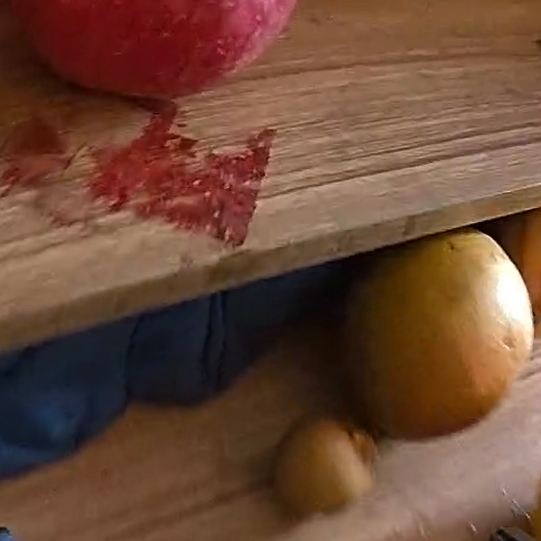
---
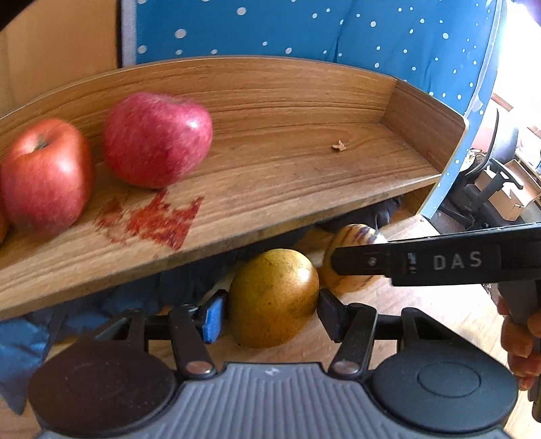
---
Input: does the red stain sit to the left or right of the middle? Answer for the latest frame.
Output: left
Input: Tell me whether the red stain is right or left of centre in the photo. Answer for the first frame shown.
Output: left
